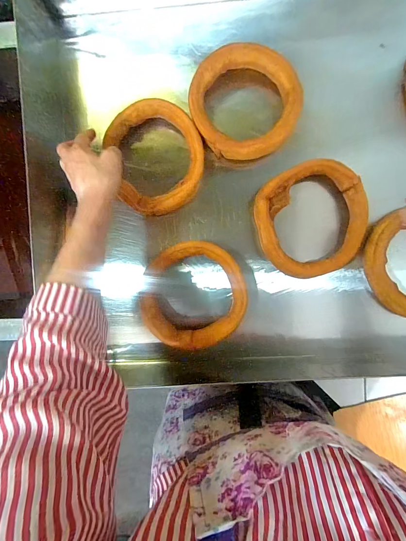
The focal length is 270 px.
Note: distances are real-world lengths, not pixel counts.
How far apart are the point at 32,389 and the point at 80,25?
1.976 ft

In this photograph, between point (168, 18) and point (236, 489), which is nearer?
point (236, 489)

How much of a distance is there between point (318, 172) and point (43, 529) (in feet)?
1.644

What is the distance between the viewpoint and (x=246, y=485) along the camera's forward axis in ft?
0.687

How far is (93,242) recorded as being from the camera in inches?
12.34

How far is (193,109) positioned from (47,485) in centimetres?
47.2

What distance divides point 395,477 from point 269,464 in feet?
0.326

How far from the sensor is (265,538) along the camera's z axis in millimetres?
182

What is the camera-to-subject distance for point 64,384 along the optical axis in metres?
0.241

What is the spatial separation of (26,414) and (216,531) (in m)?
0.161

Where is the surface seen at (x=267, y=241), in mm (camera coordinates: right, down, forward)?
(102, -47, 431)

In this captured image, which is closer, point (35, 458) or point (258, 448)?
point (35, 458)

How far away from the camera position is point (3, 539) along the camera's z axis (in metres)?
0.152

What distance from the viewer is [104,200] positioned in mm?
331

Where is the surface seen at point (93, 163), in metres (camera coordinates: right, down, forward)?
(-0.136, -0.133, 0.337)

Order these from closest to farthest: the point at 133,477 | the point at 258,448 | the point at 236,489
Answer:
the point at 236,489 → the point at 258,448 → the point at 133,477

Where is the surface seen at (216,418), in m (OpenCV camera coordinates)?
(0.021, 0.223, 0.408)

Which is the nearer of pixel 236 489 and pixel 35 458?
pixel 35 458

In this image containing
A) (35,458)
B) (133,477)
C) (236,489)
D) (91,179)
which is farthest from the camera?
(133,477)

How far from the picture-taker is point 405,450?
1.746ft

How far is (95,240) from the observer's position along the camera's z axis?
12.54 inches

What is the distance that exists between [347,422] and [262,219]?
1.468 feet

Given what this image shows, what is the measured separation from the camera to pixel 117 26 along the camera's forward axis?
500 mm
